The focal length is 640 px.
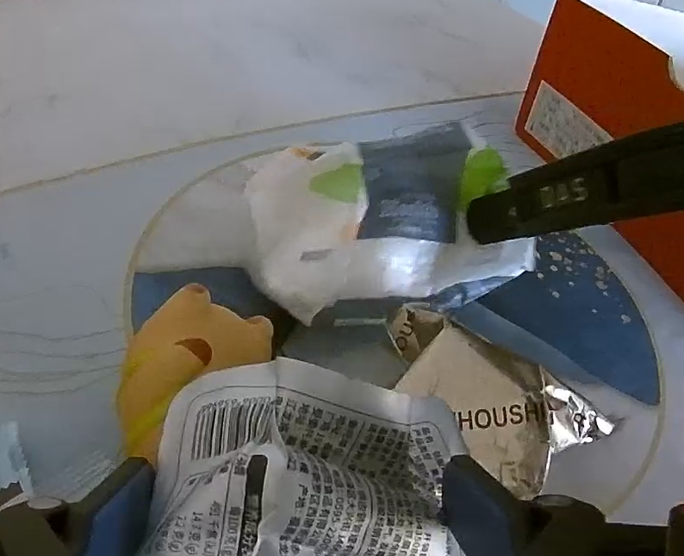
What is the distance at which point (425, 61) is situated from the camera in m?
0.50

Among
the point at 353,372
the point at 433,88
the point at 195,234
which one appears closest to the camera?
the point at 353,372

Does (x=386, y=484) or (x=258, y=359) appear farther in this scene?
(x=258, y=359)

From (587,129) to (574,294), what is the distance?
0.12 metres

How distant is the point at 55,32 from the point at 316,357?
0.35m

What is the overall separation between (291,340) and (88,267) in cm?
9.4

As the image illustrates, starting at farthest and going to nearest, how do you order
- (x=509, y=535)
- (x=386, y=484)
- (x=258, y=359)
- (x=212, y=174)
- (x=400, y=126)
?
(x=400, y=126)
(x=212, y=174)
(x=258, y=359)
(x=386, y=484)
(x=509, y=535)

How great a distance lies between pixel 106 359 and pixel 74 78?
0.24 m

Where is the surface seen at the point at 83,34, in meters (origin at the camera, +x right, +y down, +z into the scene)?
(-0.193, -0.188, 0.438)

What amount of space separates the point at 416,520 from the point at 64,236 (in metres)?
0.21

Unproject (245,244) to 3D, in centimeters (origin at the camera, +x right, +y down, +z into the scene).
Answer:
(-4.4, -1.5, 29.3)

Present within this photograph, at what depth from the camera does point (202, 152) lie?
343mm

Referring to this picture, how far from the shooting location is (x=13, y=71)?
381 millimetres

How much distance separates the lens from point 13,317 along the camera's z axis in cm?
23.5

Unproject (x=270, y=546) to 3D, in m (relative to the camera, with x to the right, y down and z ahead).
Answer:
(-0.014, 0.053, 0.121)

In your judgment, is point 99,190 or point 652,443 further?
point 99,190

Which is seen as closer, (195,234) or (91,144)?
(195,234)

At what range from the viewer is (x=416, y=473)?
5.57 inches

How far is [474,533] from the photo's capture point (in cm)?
11.5

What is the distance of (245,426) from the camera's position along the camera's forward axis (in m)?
0.14

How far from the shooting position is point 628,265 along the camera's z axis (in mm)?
345

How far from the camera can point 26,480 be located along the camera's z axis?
0.17 m

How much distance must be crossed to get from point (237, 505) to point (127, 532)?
2.3 cm
